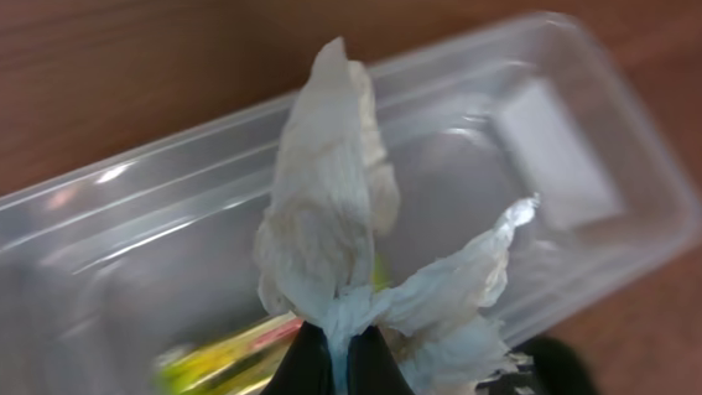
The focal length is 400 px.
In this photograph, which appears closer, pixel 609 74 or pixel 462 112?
pixel 462 112

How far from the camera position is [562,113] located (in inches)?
9.19

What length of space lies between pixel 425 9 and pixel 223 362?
0.296 m

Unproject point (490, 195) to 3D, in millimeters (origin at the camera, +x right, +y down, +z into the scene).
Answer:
(99, -2, 288)

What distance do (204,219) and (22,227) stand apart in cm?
9.9

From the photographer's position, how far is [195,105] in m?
0.275

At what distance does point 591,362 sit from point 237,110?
0.956ft

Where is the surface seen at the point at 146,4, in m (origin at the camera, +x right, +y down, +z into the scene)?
(-0.153, -0.145, 0.291)

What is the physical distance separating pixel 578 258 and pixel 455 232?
89mm

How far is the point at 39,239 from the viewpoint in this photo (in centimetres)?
18.3

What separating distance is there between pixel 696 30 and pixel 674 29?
0.022m

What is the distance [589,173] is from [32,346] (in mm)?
317

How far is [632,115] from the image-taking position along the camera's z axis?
12.78 inches

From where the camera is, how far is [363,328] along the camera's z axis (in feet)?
0.252

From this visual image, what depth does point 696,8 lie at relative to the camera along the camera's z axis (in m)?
0.372

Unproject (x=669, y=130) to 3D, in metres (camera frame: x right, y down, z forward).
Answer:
(0.254, -0.054, 0.329)

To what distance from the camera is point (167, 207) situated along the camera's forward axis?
24.1 cm

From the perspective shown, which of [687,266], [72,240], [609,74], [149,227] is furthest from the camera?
[609,74]

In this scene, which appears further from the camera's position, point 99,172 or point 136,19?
point 136,19

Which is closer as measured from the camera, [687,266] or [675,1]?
[687,266]

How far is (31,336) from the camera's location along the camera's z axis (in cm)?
19.7

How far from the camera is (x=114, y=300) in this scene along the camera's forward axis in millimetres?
233

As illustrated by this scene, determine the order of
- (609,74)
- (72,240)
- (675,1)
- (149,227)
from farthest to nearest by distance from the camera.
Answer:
(675,1), (609,74), (149,227), (72,240)
